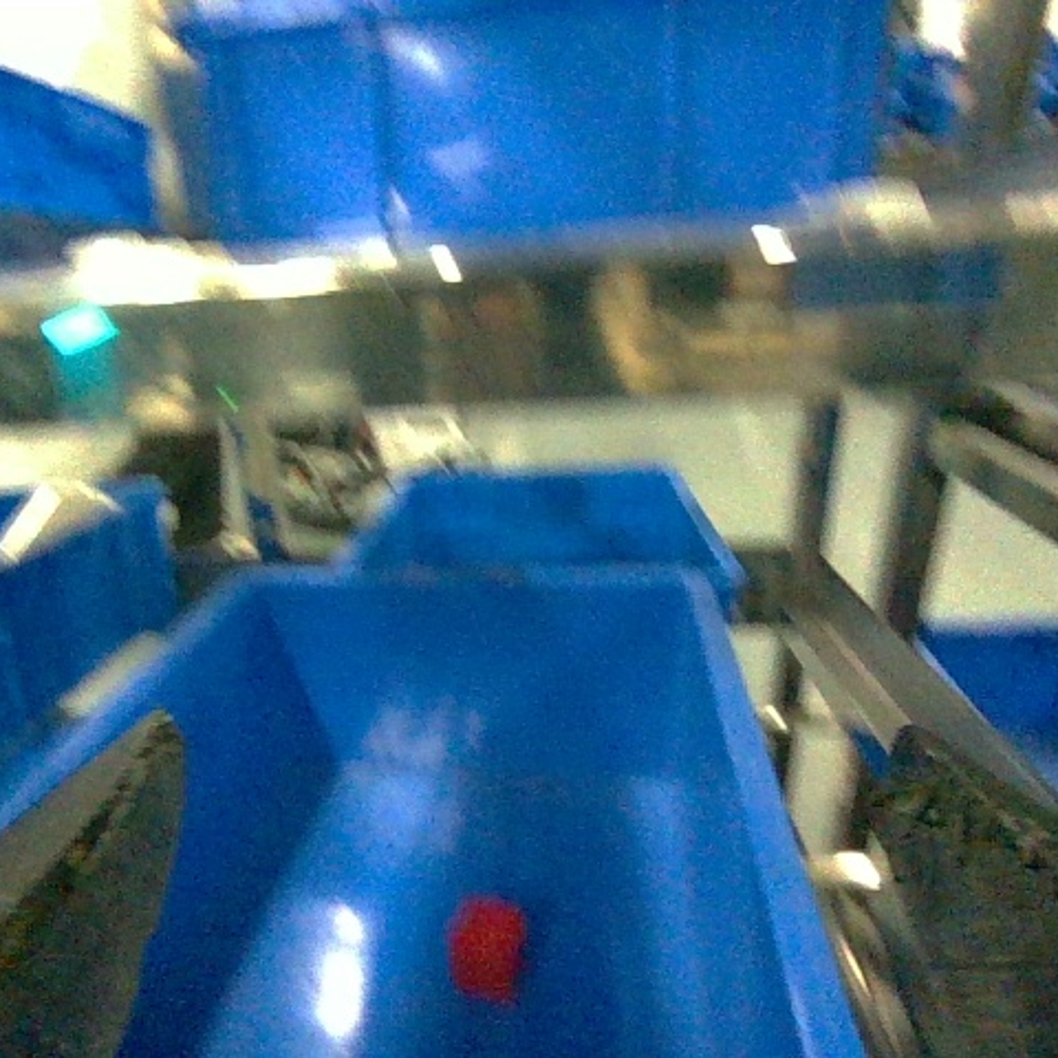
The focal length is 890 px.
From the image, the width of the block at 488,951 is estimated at 4 centimeters.
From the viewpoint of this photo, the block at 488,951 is 49 centimeters away.
